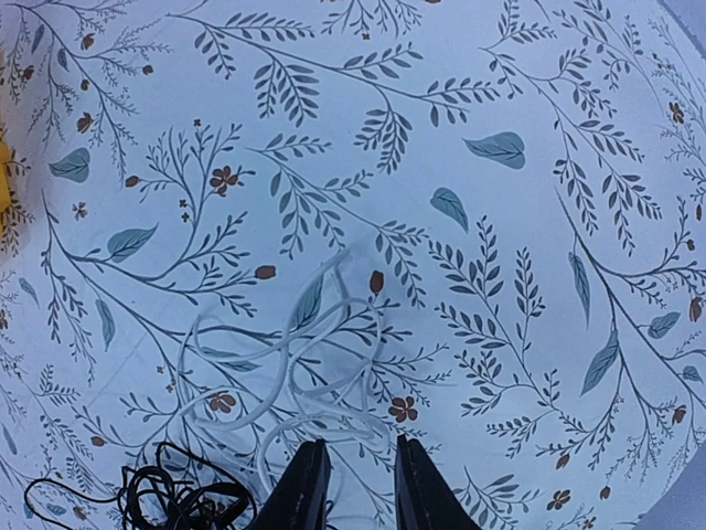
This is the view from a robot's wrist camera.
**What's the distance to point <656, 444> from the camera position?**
Approximately 177 millimetres

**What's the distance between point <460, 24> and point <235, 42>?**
Approximately 115 millimetres

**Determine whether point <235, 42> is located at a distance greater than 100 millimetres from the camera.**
Yes

